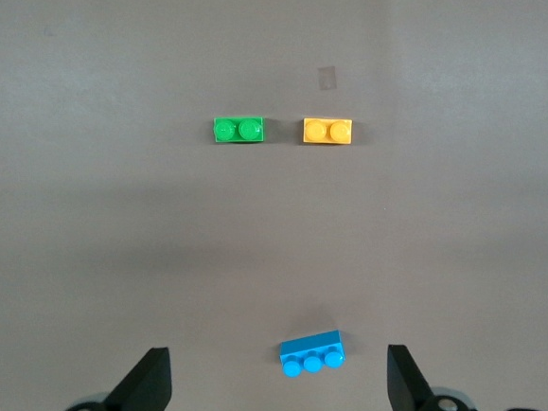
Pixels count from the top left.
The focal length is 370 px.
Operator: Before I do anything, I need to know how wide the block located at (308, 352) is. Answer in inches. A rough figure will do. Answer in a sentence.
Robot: The block located at (308, 352) measures 2 in across.
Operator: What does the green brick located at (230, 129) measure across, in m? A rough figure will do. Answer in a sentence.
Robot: The real-world width of the green brick located at (230, 129) is close to 0.03 m.
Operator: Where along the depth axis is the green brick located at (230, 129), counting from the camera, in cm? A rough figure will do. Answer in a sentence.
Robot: The range from the camera to the green brick located at (230, 129) is 46 cm.
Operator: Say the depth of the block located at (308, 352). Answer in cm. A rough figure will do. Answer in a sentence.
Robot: The estimated depth of the block located at (308, 352) from the camera is 55 cm.
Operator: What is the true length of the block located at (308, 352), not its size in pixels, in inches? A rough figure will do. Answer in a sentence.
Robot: Physically, the block located at (308, 352) is about 4 in in length.
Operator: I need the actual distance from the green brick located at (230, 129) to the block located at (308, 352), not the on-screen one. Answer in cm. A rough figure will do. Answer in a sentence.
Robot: As the crow flies, the green brick located at (230, 129) to the block located at (308, 352) is 34 cm.
